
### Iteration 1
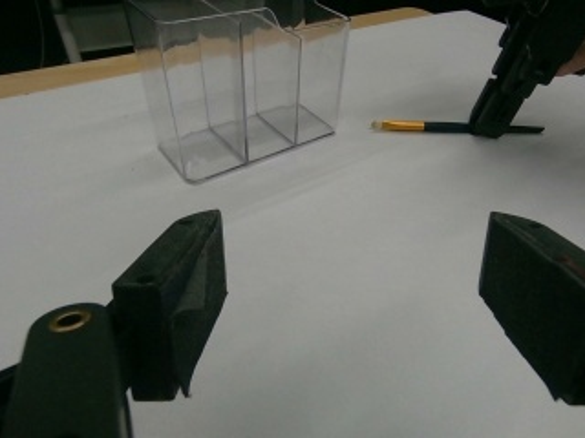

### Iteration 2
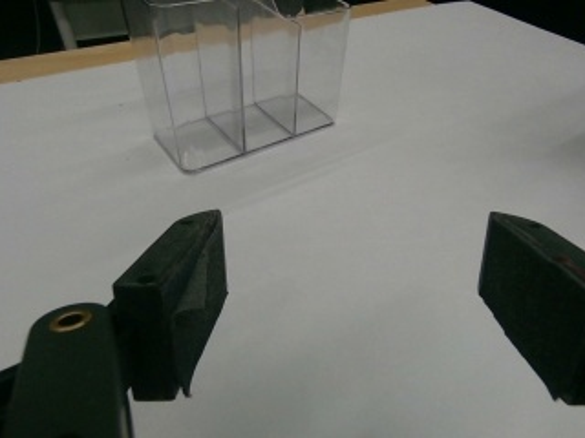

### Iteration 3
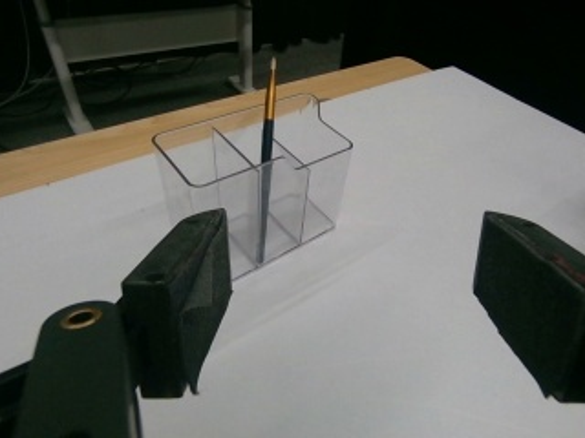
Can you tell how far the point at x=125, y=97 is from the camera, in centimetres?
176.9
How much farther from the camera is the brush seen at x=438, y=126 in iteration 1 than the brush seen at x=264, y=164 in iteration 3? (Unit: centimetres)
8.1
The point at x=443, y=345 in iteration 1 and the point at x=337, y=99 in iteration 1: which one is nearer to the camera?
point at x=443, y=345 in iteration 1
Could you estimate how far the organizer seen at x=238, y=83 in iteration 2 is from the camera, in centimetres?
23.6
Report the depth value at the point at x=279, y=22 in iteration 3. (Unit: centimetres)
221.7
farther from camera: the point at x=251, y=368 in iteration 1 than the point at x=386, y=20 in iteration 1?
No.
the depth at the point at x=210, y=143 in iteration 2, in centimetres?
25.4
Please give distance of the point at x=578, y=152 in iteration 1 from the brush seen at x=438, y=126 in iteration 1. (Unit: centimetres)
12.0
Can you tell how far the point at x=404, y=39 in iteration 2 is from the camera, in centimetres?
45.4
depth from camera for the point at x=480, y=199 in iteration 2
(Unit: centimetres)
25.7
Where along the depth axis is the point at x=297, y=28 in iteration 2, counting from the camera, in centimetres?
23.5
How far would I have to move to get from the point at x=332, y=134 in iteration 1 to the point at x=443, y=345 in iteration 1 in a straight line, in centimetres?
18.8
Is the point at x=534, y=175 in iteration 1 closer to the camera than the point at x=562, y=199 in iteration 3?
Yes.
